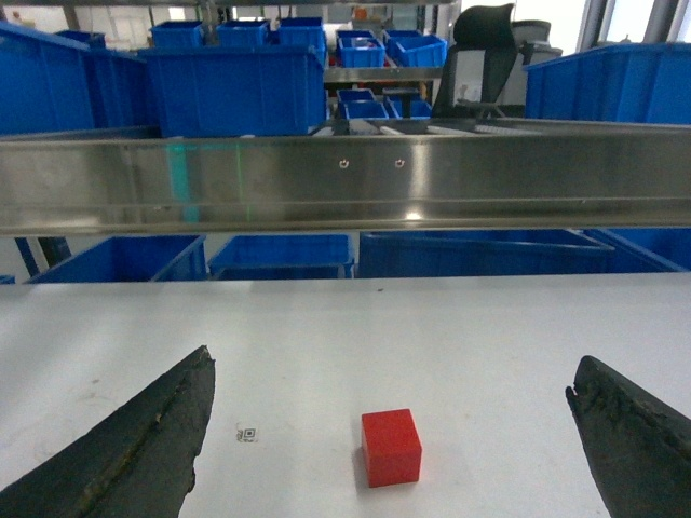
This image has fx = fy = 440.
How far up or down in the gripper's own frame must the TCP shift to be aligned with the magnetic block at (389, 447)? down by 17.1 centimetres
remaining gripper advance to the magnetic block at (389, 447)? approx. 11.1 centimetres
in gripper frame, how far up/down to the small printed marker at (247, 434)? down by 21.0 centimetres
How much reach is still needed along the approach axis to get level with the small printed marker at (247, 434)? approx. 15.0 centimetres
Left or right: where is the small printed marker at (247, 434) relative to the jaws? left
